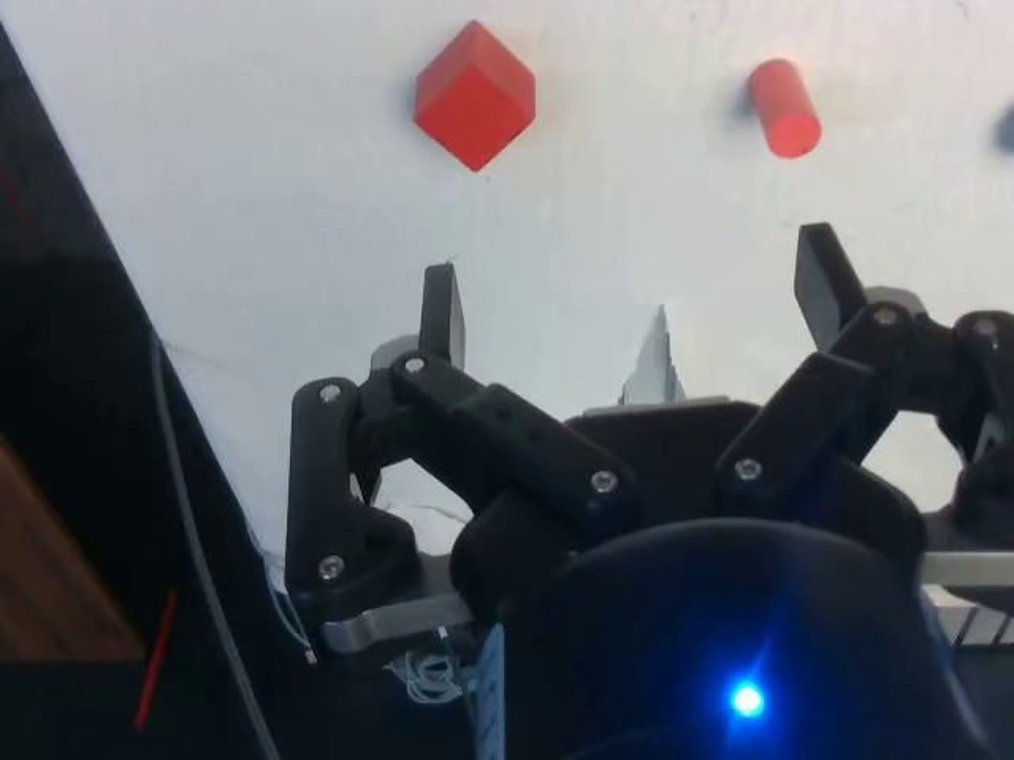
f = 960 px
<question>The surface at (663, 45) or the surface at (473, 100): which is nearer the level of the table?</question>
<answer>the surface at (663, 45)</answer>
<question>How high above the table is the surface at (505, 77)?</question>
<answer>roughly 37 millimeters</answer>
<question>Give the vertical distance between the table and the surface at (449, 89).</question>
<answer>roughly 54 millimeters</answer>
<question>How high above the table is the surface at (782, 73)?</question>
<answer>roughly 15 millimeters</answer>
